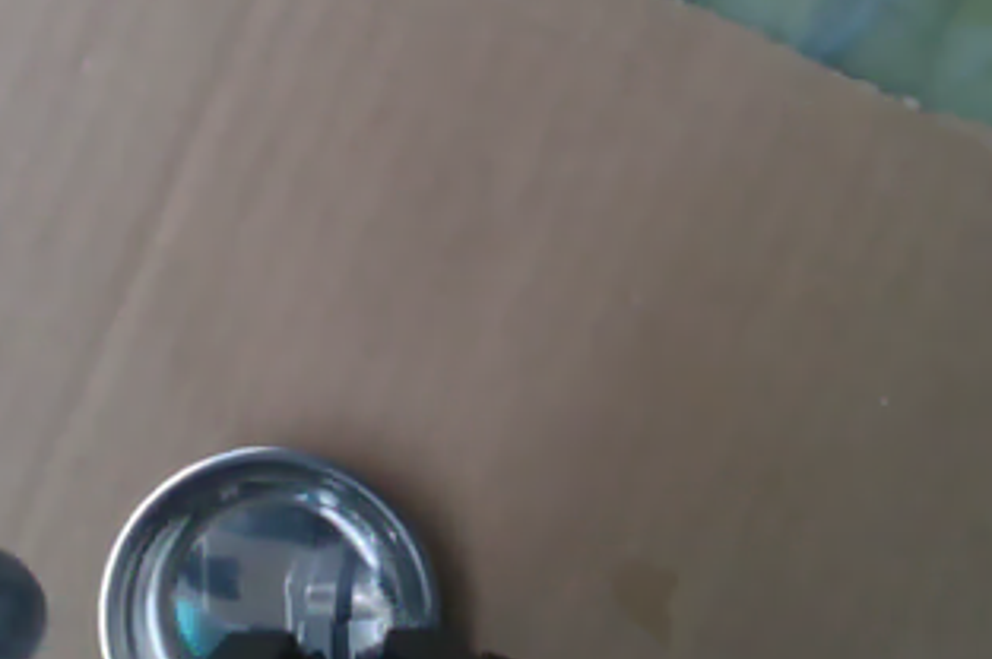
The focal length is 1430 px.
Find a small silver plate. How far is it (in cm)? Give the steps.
Pixel: (264, 546)
Opposite edges: (105, 573), (418, 551)
Span in the image = sqrt((418 - 105)**2 + (573 - 551)**2) = 314 px
Real span ~ 5.7 cm
Depth = focal length * real span / span in the image = 1430 * 5.7 / 314 = 26.0 cm
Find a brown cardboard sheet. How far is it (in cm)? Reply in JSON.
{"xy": [854, 426], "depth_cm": 26.7}
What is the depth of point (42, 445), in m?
0.267
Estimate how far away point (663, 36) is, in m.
0.266
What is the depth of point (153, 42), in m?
0.265
